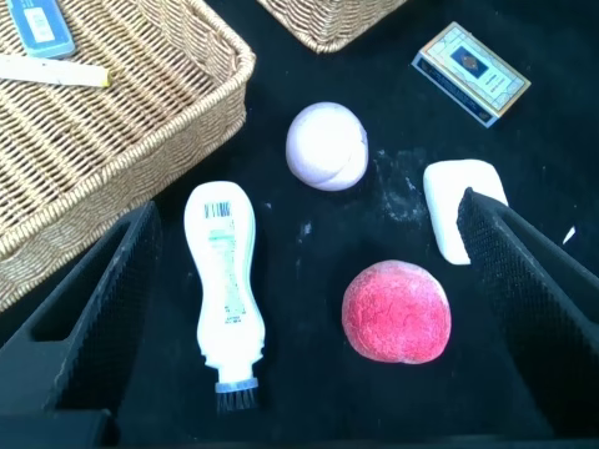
In this picture, how far from the camera is the surface at (372, 258)? Answer: 31.9 centimeters or so.
Where along the depth axis is the brush bottle near (225, 287), counting from the camera? Answer: It's about 25.3 centimeters away.
Give the depth of the surface at (122, 122) relative to the camera. Answer: About 30.9 centimeters from the camera.
Please verify whether the lens is less than 21 centimeters from the surface at (484, 312). Reply YES or NO. Answer: NO.
Which is the far one, the surface at (423, 110) or the surface at (187, 248)? Answer: The surface at (423, 110) is farther.
the camera and the surface at (429, 372) less than 10 centimeters apart? Reply YES or NO. Answer: NO.
What's the length of the vector from the brush bottle near (225, 287) to the surface at (187, 248)? Answer: It's about 5.7 centimeters.
